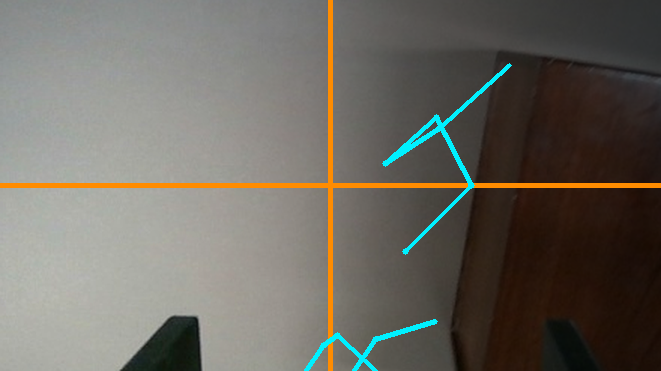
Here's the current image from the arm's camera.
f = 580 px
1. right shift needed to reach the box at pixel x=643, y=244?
yes
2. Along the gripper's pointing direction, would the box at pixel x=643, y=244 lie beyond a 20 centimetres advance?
yes
